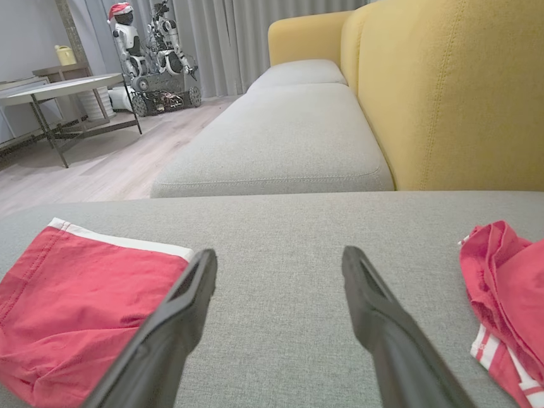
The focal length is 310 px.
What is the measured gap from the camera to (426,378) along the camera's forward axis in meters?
0.061

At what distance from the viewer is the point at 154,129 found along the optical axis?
2.690 m

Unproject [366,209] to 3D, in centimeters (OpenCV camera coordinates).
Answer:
(12.9, 0.8, 42.9)

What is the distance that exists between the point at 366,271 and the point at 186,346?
0.057m

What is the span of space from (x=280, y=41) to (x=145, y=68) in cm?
158.1

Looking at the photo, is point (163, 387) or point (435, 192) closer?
point (163, 387)

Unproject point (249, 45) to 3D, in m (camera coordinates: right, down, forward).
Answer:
(-0.248, -1.730, 3.563)

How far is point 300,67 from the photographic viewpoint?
7.312 ft

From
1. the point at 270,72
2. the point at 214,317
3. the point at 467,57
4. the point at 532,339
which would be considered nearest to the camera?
the point at 532,339

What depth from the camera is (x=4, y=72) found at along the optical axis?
2.504 metres

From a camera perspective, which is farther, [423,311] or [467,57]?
[467,57]

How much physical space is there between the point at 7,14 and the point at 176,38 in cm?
137.1

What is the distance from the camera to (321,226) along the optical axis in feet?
1.300

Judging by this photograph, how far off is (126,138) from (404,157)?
7.816ft

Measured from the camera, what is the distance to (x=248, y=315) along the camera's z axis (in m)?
0.277

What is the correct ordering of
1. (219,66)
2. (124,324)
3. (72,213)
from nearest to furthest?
(124,324) < (72,213) < (219,66)

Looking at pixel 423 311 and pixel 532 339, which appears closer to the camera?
pixel 532 339

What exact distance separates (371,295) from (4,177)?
2627 mm

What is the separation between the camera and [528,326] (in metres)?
0.207

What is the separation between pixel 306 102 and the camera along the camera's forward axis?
3.808 feet

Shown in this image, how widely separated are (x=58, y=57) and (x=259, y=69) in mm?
1949

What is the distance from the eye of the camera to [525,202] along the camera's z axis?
1.396 feet

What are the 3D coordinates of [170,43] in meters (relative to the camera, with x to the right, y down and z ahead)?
(-1.009, -1.595, 3.252)
